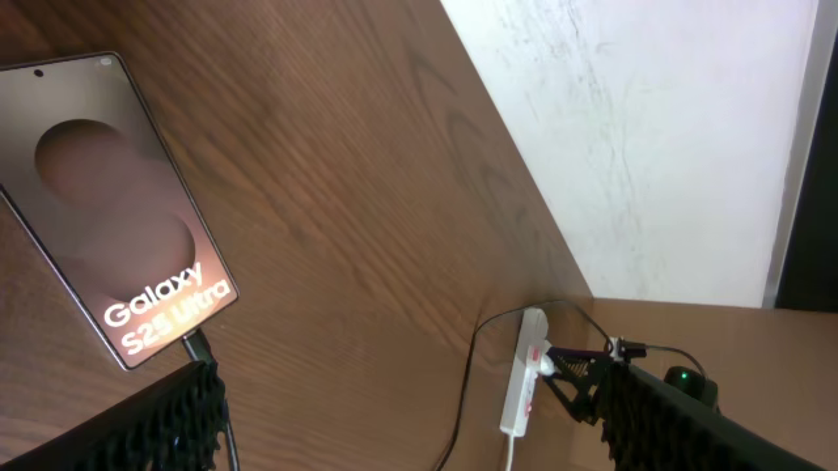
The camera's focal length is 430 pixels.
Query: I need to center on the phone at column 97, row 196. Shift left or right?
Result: Left.
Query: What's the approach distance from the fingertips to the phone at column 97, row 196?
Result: Around 13.9 centimetres.
